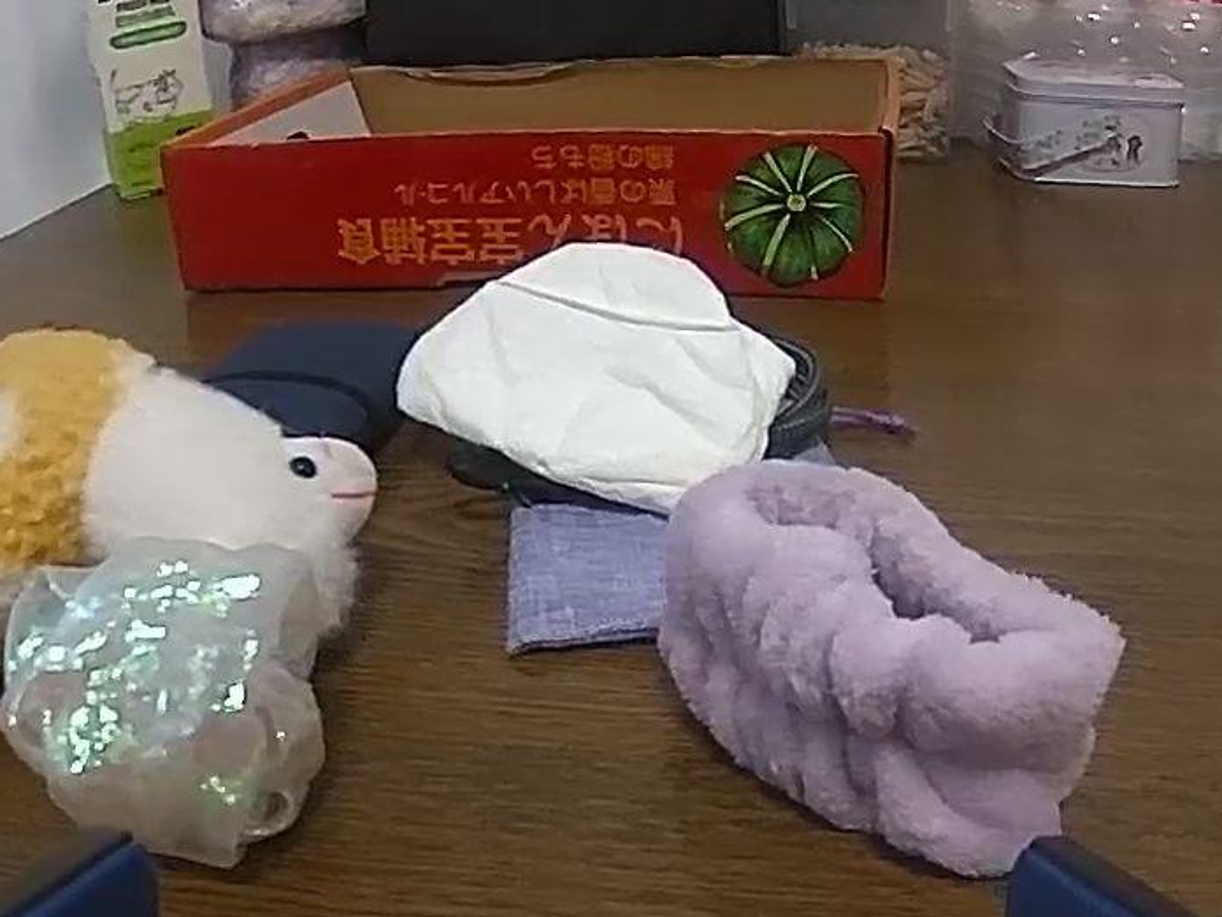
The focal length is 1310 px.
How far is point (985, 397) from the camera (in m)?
0.429
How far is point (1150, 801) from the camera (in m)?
0.246
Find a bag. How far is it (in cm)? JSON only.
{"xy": [158, 693], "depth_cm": 22.4}
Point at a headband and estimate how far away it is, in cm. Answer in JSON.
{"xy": [869, 657], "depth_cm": 21.4}
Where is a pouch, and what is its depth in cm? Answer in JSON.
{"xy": [590, 390], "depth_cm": 36.9}
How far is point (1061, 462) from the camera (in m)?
0.382
